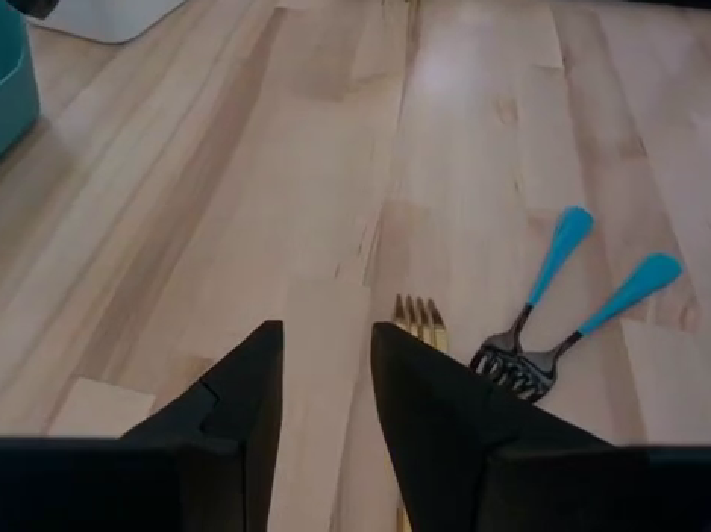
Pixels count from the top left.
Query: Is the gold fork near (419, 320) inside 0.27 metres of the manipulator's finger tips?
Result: Yes
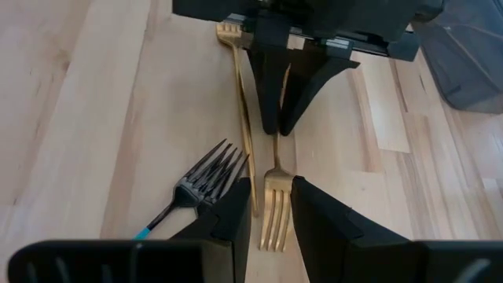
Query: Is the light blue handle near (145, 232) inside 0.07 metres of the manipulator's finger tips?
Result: No
